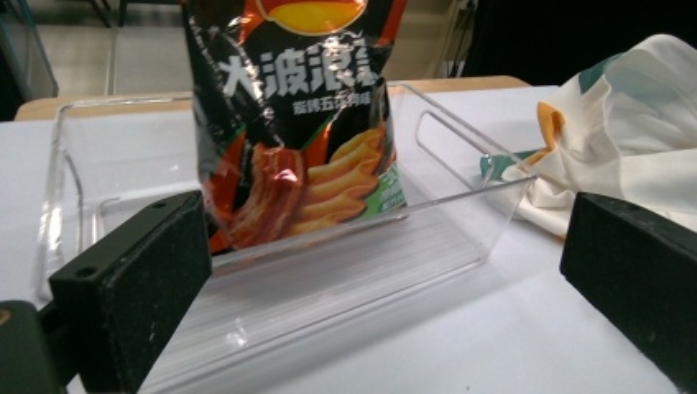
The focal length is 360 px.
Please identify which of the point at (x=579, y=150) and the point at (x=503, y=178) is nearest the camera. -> point at (x=503, y=178)
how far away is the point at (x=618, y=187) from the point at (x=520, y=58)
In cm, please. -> 141.7
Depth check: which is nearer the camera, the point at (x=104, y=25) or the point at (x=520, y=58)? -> point at (x=520, y=58)
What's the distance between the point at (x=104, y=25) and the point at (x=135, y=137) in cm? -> 312.2
